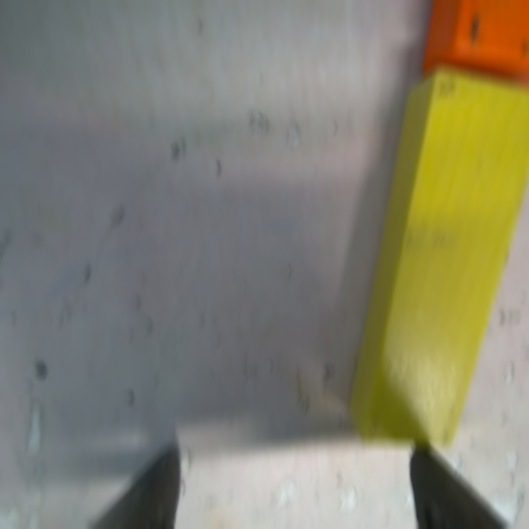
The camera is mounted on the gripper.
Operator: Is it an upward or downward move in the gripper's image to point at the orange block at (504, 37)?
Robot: Up.
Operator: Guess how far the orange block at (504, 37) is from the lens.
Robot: 6.3 centimetres.
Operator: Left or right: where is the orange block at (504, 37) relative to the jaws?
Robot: Right.
